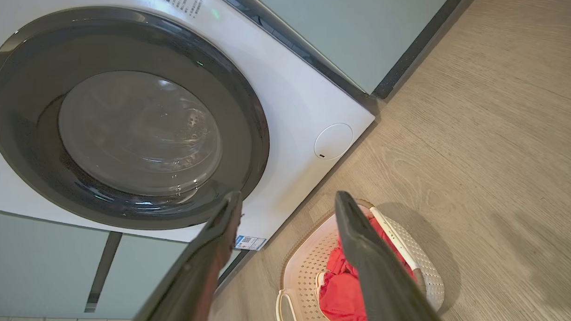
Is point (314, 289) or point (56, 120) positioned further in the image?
point (314, 289)

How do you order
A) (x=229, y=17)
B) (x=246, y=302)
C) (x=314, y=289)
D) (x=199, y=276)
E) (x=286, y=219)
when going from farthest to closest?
(x=246, y=302), (x=286, y=219), (x=314, y=289), (x=229, y=17), (x=199, y=276)

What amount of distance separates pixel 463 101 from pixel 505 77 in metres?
0.078

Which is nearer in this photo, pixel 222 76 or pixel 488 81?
pixel 222 76

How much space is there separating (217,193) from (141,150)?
197mm

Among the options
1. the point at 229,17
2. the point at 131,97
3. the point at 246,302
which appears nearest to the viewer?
the point at 229,17

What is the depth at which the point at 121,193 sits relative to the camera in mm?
536

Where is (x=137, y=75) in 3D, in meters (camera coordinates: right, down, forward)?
(-0.256, -0.147, 0.390)

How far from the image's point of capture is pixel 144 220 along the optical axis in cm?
56.0

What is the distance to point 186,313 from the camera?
6.3cm

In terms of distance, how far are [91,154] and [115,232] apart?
24.3cm

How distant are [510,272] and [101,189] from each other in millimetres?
784

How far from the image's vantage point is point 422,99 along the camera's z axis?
55.1 cm

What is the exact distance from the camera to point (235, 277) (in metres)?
0.968

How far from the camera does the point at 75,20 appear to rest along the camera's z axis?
1.015ft

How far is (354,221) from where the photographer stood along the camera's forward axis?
0.289 feet

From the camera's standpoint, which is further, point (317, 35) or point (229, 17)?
point (317, 35)

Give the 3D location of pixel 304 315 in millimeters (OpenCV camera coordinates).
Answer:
(39, 328, 484)

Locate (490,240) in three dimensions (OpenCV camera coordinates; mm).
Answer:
(336, 131, 367)

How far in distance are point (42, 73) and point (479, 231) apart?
750mm

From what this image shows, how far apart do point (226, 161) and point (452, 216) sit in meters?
0.474

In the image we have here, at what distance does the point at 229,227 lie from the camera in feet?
0.296

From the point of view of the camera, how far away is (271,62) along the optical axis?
1.467 feet
